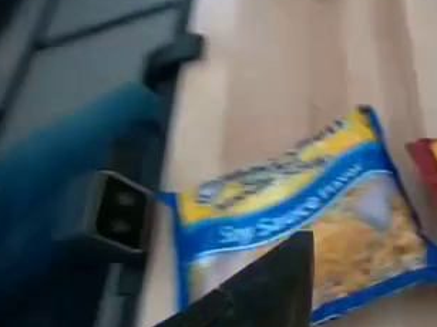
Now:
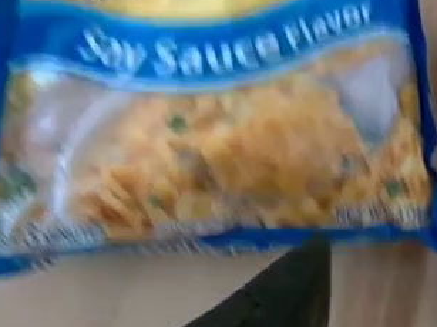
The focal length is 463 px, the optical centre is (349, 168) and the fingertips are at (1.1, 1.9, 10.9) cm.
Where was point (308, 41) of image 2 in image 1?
[334, 192]
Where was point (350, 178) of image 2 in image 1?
[375, 253]
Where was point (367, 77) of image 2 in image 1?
[370, 199]
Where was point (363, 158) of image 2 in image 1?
[379, 241]
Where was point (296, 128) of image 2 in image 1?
[338, 237]
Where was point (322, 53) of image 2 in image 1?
[340, 195]
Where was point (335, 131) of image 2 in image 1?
[360, 232]
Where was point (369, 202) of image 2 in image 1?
[390, 263]
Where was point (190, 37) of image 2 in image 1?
[273, 213]
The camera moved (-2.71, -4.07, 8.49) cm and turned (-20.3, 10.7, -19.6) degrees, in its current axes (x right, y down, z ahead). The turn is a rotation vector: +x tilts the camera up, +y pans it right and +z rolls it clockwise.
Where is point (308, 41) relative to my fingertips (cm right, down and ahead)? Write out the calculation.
Same point in image 1: (334, 192)
Lens distortion: small
Corrected for the turn = (334, 192) rotated by (20.3, -10.7, 19.6) degrees = (266, 2)
Parallax in x = 266 - 308 = -42 px
Pixels from centre = 266 - 349 = -83 px
Depth = (focal length · move right - pixels from centre · move ahead) / parallax = (463 · (-2.71) - (-83) · 8.49) / (-42) = (-1254.73 - (-704.67)) / (-42) = -550.06 / (-42) = 13.1 cm
Right of the camera = (x - centre x) · depth / focal length = (308 - 349) · 13.1 / 463 = -1.2 cm
Down from the camera = (y - centre y) · depth / focal length = (41 - 168) · 13.1 / 463 = -3.6 cm
Offset = (right, down, depth) - fingertips = (-1.2, -3.6, 13.1) - (1.1, 1.9, 10.9) = (-2.3, -5.5, 2.2) cm
If I closed now, would that point be between the fingertips? no
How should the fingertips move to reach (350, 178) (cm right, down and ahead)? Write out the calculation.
Same point in image 1: (375, 253)
Lens distortion: small
Corrected for the turn = (375, 253) rotated by (20.3, -10.7, 19.6) degrees = (287, 79)
Parallax in y = 79 - 178 = -99 px
Pixels from centre = 79 - 168 = -89 px
Depth = (focal length · move down - pixels from centre · move ahead) / parallax = (463 · (-4.07) - (-89) · 8.49) / (-99) = (-1884.41 - (-755.61)) / (-99) = -1128.8 / (-99) = 11.4 cm
Right of the camera = (x - centre x) · depth / focal length = (350 - 349) · 11.4 / 463 = 0.0 cm
Down from the camera = (y - centre y) · depth / focal length = (178 - 168) · 11.4 / 463 = 0.2 cm
Offset = (right, down, depth) - fingertips = (0.0, 0.2, 11.4) - (1.1, 1.9, 10.9) = (-1.1, -1.7, 0.5) cm
If I closed now, would that point be between the fingertips? maybe
